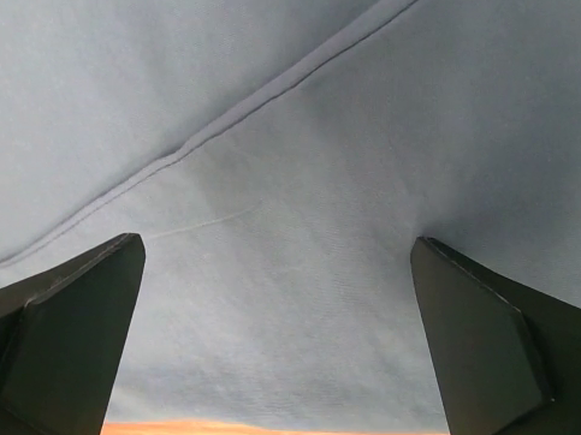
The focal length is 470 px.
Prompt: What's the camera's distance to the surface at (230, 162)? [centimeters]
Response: 17.2

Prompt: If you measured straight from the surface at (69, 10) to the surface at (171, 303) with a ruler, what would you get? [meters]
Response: 0.135

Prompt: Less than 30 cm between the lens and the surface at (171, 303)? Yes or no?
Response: yes

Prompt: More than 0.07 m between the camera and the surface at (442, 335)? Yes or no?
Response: yes

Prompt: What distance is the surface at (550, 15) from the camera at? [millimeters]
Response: 109

